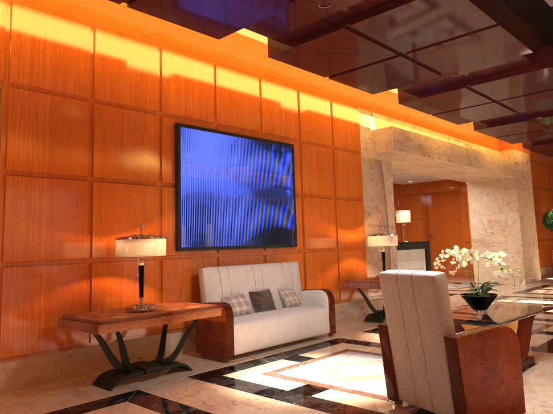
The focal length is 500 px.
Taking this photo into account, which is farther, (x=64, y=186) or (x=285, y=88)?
(x=285, y=88)

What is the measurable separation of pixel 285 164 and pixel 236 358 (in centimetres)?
279

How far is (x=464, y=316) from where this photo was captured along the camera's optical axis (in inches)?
176

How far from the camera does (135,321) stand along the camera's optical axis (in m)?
4.25

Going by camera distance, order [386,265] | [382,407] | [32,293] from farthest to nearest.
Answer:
[386,265] > [32,293] > [382,407]

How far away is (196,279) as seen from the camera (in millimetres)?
5828

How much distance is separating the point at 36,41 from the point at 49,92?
0.48m

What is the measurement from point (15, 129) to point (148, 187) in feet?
4.70

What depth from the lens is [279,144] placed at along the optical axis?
22.8ft

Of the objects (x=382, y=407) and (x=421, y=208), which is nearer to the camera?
(x=382, y=407)

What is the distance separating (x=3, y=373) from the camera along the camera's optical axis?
14.3 ft

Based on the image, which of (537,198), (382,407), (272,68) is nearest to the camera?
(382,407)

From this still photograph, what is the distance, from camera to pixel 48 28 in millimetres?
4752

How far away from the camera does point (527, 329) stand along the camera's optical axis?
15.6ft

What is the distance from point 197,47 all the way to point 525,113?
6160mm

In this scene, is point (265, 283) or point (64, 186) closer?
point (64, 186)

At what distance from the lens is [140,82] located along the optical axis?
5458 mm

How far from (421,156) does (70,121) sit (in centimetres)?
659

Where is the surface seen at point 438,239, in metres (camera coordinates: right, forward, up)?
(5.23, 16.36, -1.05)

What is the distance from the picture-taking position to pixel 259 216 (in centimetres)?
657

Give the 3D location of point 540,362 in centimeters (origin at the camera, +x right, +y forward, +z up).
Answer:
(245, 476, -145)

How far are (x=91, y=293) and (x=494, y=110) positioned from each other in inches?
268

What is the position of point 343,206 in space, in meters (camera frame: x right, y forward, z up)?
(1.07, 8.02, 0.01)
